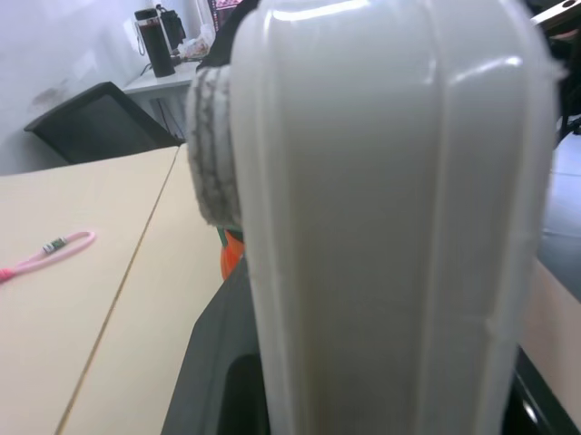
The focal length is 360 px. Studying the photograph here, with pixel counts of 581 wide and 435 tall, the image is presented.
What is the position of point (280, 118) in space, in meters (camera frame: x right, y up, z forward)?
(-0.001, 0.015, 0.054)

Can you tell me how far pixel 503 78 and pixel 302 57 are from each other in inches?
1.17

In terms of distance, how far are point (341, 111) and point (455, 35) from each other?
21mm

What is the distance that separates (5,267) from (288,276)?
0.519 m

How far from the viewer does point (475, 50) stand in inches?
2.07

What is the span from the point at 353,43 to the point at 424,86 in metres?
0.013

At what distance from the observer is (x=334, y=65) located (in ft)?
0.179

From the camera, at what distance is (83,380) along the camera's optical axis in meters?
0.288

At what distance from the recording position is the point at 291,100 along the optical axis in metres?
0.054

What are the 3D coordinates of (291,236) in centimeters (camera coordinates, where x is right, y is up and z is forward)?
(0.0, -0.3, 5.8)

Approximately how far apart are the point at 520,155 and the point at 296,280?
0.129ft

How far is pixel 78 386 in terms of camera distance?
28.4 centimetres

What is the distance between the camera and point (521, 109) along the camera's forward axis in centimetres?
5.2

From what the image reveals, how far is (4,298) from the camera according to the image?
1.284ft

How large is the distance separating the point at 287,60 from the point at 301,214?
0.024 metres

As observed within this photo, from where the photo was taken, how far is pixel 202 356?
61 millimetres

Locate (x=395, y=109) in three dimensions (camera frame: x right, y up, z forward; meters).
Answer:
(0.015, 0.016, 0.053)

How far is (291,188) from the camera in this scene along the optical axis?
5.6cm
